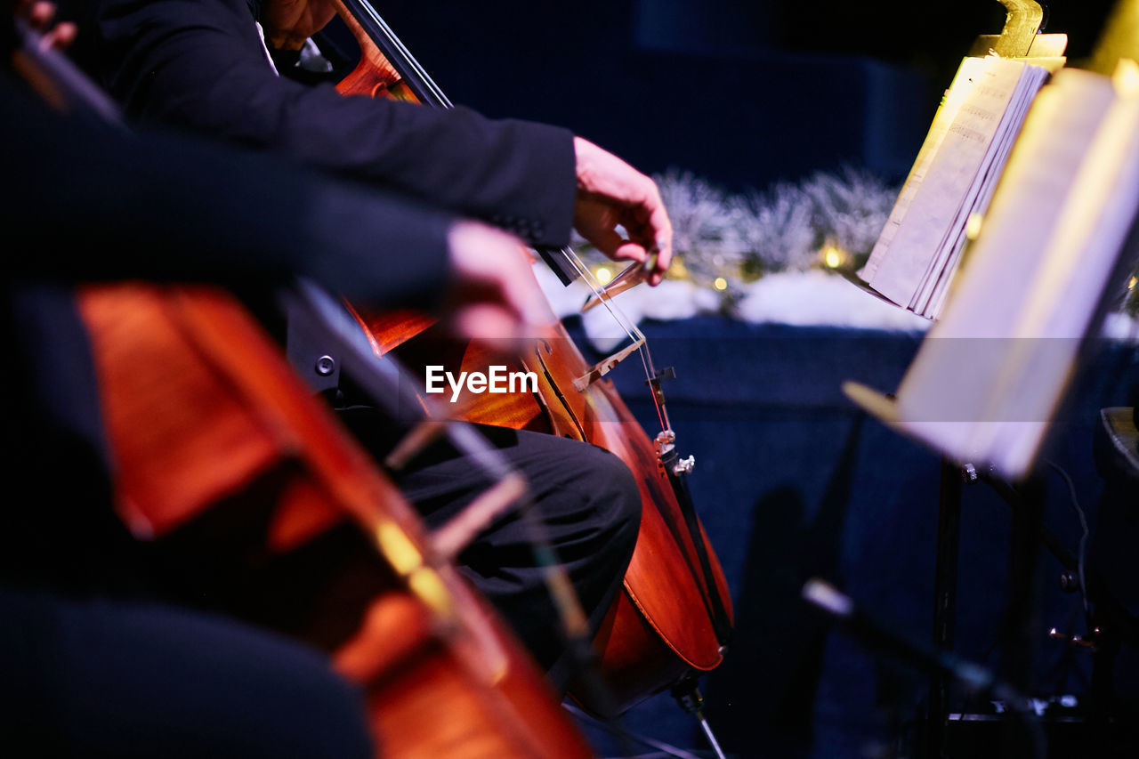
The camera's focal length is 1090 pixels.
depth check: the surface at [606, 503] vs the sheet music at [1031, 278], which is farther
the surface at [606, 503]
depth check: the surface at [1024, 281] vs the surface at [183, 253], which is farther
the surface at [1024, 281]
What depth would a depth sensor at the camera report for the surface at [888, 269]?
108.4 cm
